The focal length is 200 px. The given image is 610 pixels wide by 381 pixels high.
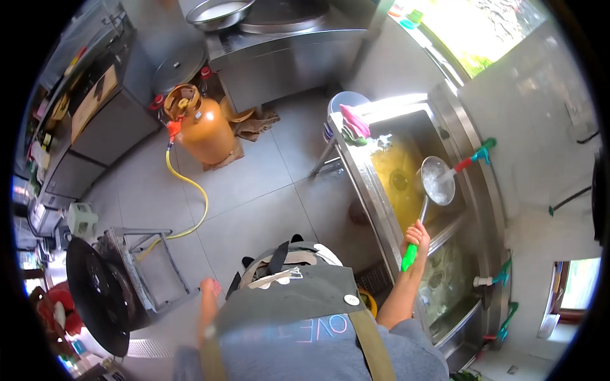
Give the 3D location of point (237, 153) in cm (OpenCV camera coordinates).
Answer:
(-51.2, -30.3, 127.3)

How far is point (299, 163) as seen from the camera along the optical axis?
1.32m

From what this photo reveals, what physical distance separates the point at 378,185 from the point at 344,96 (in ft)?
2.55

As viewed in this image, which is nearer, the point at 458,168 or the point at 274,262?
the point at 274,262

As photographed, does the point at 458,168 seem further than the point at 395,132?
No

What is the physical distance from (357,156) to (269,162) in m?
0.80

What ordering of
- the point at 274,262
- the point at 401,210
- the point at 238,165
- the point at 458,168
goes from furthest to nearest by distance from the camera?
the point at 238,165 > the point at 401,210 > the point at 458,168 > the point at 274,262

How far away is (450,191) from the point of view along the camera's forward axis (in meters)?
0.61

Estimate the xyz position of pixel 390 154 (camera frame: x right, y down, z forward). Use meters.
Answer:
(0.360, -0.188, 0.816)

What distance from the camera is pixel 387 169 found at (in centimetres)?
81.7

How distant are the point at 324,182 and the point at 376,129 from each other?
64.7 centimetres

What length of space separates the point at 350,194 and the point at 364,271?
576 millimetres

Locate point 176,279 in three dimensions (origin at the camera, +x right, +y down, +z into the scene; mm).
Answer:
(-865, 538, 957)

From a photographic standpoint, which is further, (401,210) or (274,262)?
(401,210)

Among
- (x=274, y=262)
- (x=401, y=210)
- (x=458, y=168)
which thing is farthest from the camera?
(x=401, y=210)

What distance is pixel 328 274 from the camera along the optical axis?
34.1 cm

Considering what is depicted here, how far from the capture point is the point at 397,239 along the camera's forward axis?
0.60 metres

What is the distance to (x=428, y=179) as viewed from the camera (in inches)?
24.33

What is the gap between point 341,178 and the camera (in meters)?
1.40

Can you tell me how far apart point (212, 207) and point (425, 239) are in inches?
44.63

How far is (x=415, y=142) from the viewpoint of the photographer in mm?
780

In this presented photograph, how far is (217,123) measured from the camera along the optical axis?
0.90 metres

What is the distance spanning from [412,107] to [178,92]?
3.586 ft
